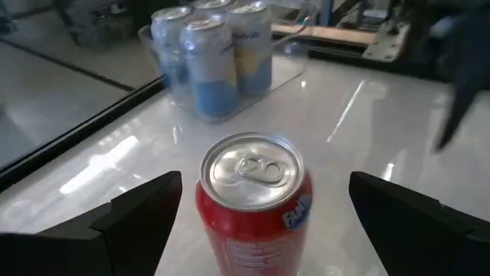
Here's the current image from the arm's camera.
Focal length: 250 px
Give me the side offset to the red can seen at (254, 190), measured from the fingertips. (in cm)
left 0.7

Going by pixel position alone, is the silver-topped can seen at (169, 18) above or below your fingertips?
above

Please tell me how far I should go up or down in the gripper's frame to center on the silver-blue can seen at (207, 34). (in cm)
up 7.3

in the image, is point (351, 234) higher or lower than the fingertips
lower

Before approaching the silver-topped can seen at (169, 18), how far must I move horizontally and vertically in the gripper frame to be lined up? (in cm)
left 11.3, up 9.5

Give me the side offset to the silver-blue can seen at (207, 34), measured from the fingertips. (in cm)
left 5.7

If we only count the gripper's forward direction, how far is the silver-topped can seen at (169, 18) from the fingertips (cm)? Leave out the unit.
26.2

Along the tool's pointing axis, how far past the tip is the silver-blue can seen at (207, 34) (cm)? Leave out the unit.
21.5

